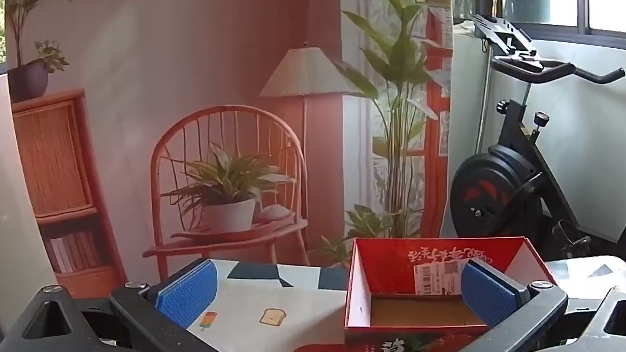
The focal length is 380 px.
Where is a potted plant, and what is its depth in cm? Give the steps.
Pixel: (222, 192)
Edges: (191, 223), (254, 155)
Size in the image = √((254 - 191)² + (223 - 155)²) = 93 px
True size ≈ 24.4 cm
Distance from the camera = focal length × true size / size in the image = 380 × 24.4 / 93 = 99.7 cm
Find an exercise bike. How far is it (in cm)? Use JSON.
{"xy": [506, 190], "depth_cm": 131.1}
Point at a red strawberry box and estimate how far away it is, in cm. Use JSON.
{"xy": [408, 314], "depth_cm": 62.0}
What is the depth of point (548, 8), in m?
1.440
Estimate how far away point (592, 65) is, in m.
1.151
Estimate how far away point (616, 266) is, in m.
0.688
